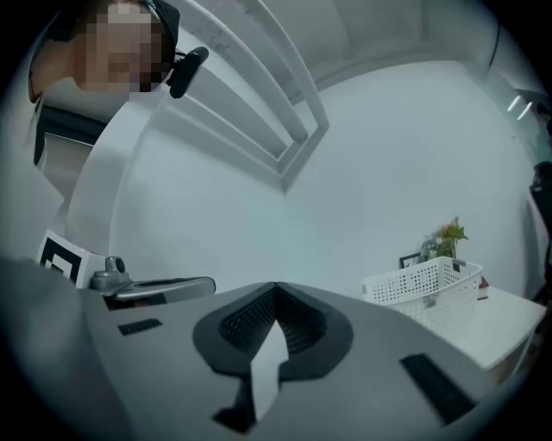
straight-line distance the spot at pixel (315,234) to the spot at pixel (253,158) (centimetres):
67.3
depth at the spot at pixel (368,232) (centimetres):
68.6
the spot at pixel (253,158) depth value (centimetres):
84.0
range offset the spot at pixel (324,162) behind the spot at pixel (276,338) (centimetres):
42.5
